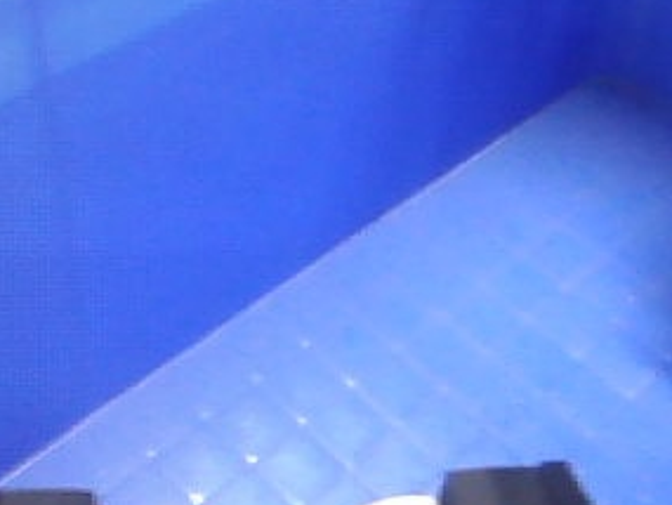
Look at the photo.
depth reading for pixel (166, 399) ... 35.8 centimeters.
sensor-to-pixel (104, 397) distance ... 35.1 centimeters.
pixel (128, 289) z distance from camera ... 32.9 centimeters.
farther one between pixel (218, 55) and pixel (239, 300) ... Pixel (239, 300).
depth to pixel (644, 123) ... 46.6 centimeters.
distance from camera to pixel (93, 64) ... 27.0 centimeters.
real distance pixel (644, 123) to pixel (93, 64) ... 26.4 centimeters.
